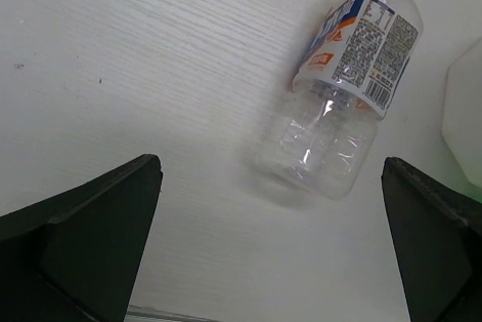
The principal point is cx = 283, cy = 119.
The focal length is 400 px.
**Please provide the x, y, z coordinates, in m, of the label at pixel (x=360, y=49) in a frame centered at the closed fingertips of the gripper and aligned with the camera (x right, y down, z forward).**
(0.057, -0.064, 0.123)

